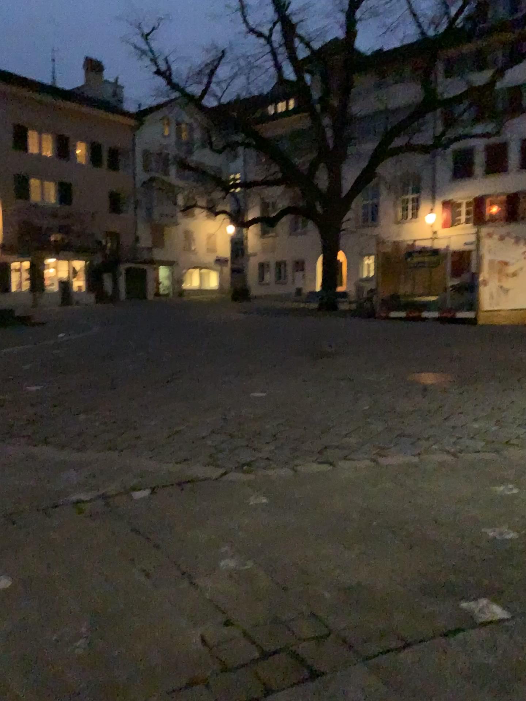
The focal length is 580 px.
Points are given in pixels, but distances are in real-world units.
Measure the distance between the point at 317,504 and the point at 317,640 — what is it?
93 centimetres

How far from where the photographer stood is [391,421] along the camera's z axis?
372cm

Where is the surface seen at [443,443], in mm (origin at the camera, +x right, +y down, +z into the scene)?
(981, 544, 3137)

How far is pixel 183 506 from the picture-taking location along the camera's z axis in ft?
7.38

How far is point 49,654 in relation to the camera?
1288 millimetres

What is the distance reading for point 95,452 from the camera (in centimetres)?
310

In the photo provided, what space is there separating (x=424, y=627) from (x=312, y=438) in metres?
1.98

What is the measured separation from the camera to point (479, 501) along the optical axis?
87.5 inches

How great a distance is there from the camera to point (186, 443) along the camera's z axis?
3.29 m

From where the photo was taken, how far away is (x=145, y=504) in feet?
7.51

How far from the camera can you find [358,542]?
73.7 inches

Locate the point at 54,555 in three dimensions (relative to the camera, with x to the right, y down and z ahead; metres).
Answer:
(-0.65, 0.66, 1.81)

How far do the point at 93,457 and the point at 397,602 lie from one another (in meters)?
1.93

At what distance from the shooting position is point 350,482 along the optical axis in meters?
2.52

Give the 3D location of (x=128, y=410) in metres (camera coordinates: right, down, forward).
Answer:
(-0.94, 0.48, 4.12)

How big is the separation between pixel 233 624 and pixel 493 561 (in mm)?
827

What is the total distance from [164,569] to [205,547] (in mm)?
187

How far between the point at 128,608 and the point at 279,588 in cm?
40
